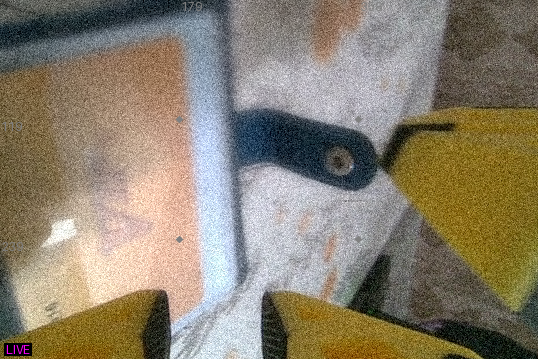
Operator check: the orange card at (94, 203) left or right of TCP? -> left
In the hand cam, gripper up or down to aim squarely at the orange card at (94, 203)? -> up
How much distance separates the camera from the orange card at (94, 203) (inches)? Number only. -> 4.2
